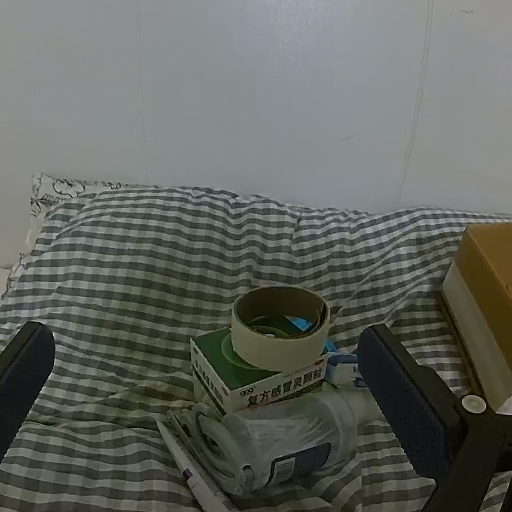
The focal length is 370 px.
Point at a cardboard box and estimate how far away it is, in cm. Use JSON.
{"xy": [510, 269], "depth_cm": 27.1}
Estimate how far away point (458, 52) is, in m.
0.380
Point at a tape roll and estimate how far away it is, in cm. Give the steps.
Location: (267, 350)
Endpoints: (230, 326), (328, 331)
Size in pixels = sqrt((328 - 230)**2 + (331 - 326)**2) = 98 px
True size ~ 7.1 cm
Depth = focal length * true size / size in pixels = 370 * 7.1 / 98 = 26.8 cm
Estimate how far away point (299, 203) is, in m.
0.529
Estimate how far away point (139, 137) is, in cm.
50.3
